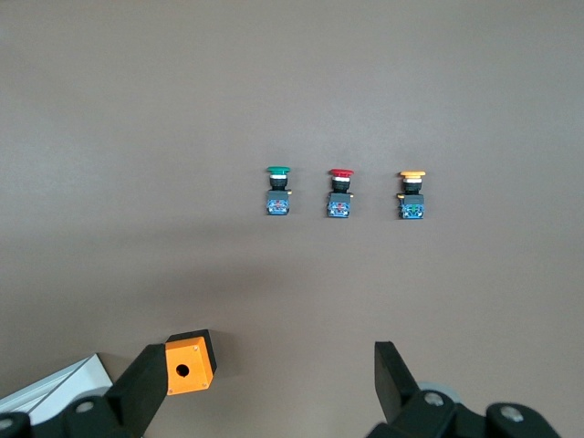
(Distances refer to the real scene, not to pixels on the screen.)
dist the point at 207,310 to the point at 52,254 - 29.4 centimeters
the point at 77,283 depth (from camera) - 63.0 centimeters
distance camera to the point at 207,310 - 63.1 centimeters
